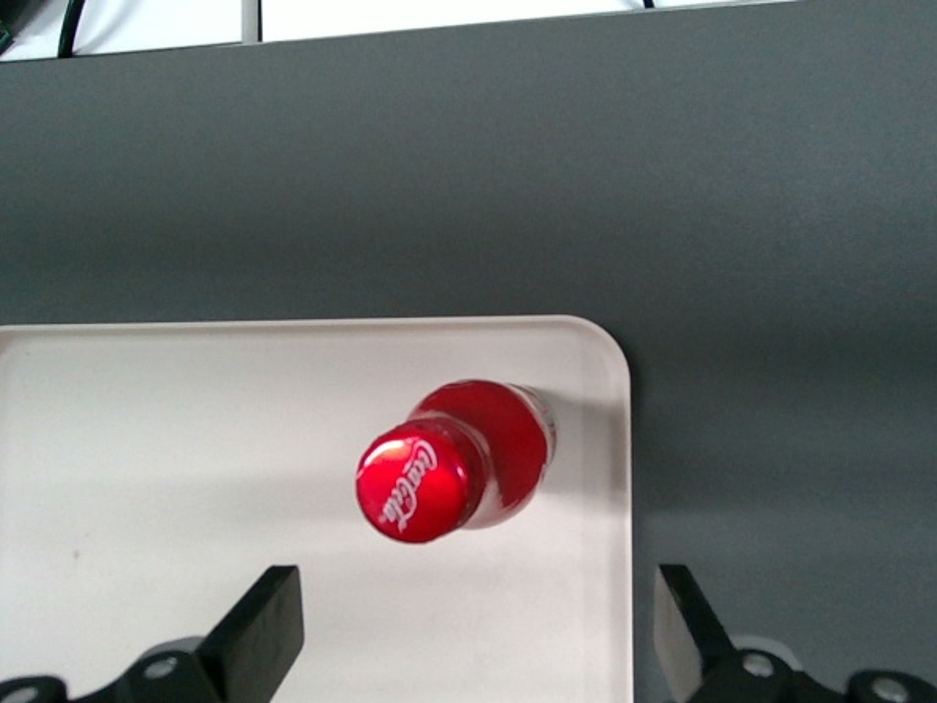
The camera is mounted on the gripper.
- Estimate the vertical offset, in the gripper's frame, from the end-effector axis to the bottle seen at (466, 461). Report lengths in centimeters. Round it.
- Move the gripper 3 centimeters up.
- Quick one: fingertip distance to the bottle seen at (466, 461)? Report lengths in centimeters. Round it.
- It's 3 centimeters.
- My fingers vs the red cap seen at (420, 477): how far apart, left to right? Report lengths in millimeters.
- It comes to 14 millimeters left.
